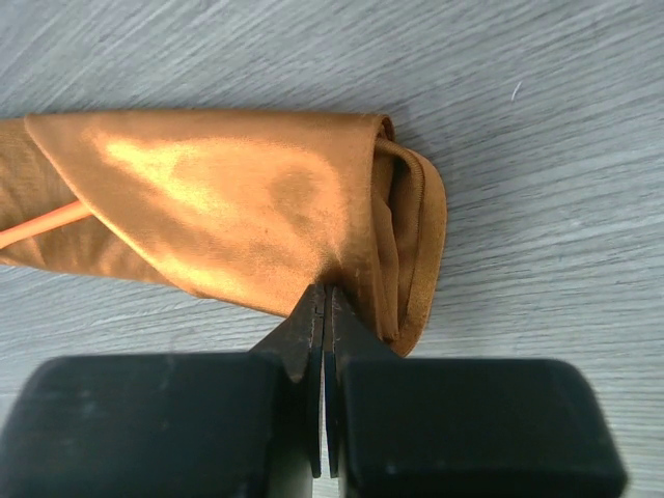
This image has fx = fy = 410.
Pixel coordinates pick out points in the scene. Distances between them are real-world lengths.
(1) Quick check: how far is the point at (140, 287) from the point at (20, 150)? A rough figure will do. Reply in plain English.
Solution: Close to 93 millimeters.
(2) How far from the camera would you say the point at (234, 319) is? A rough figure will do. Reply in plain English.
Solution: It's 195 millimeters away.
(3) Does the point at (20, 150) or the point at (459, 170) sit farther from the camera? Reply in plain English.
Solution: I think the point at (20, 150).
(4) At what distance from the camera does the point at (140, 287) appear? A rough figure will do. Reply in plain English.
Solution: It's about 222 millimeters away.
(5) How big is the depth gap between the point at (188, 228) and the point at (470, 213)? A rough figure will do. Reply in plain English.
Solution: By about 35 millimeters.
